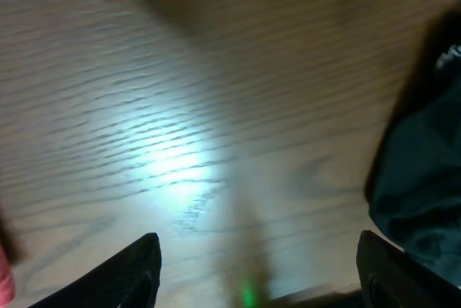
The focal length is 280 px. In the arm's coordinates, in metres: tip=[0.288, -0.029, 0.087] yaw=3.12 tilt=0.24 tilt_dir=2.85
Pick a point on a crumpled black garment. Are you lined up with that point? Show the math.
Crumpled black garment: at (456, 171)
Spot straight below the gripper: (222, 135)
Error right in the picture ≈ 0.185 m
Error up in the picture ≈ -0.042 m
Picture right, in the arm's axes = (cos(yaw), sin(yaw)) = (cos(3.12), sin(3.12)) = (-1.000, 0.022)
Picture up, in the arm's axes = (-sin(yaw), cos(yaw)) = (-0.022, -1.000)
Move = error right × picture right + error up × picture up = 0.185 × (-1.000, 0.022) + (-0.042) × (-0.022, -1.000) = (-0.184, 0.046) m
Target = tip + move = (0.288, -0.029) + (-0.184, 0.046) = (0.104, 0.017) m
Length of the move = √((-0.184)² + 0.046²) = 0.190 m
Lined up (within 0.02 m)? 0.190 ≥ 0.02, so no
